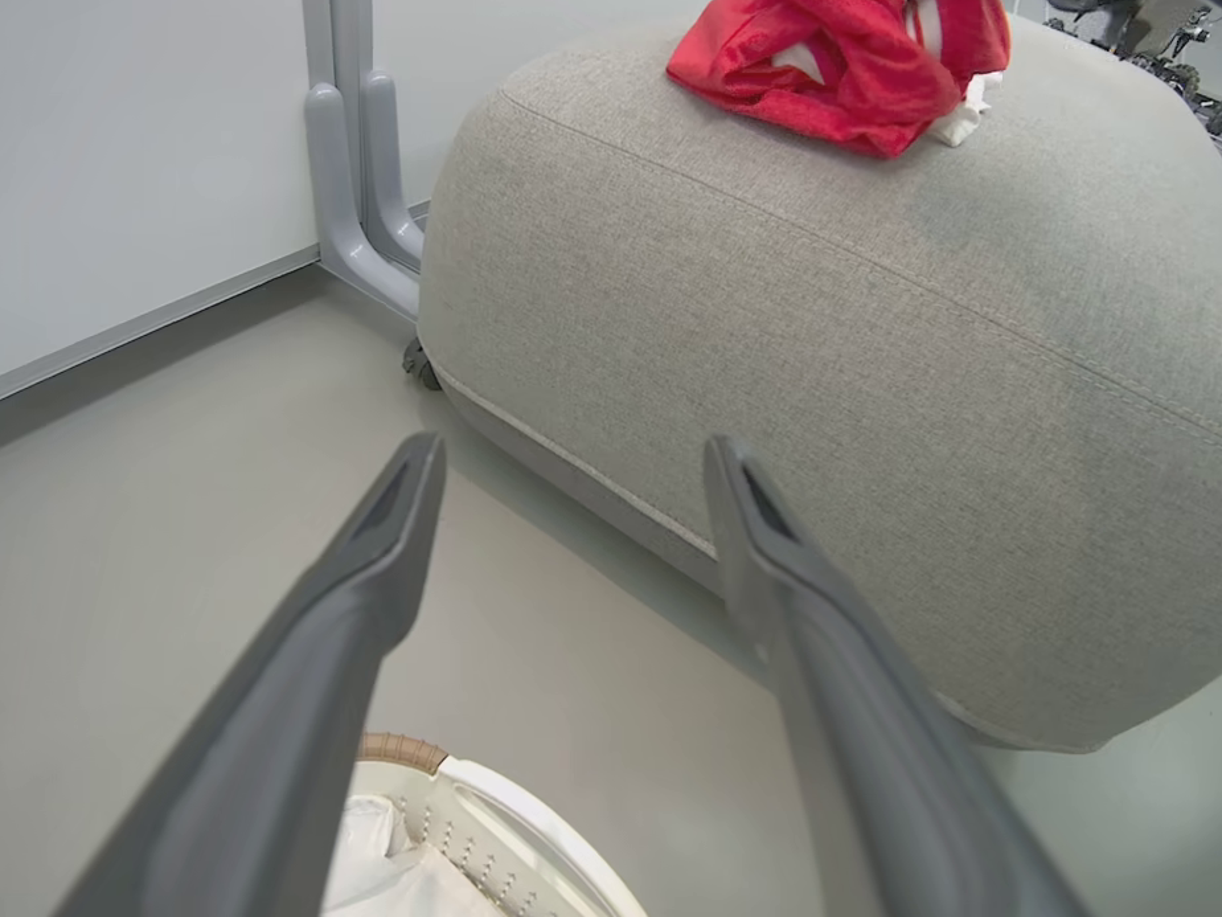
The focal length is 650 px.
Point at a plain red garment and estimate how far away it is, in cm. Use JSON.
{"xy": [787, 5], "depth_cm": 33.6}
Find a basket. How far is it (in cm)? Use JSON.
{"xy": [476, 815], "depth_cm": 28.6}
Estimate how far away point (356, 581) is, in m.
0.076
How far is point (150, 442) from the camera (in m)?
0.553
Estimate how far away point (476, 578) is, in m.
0.524
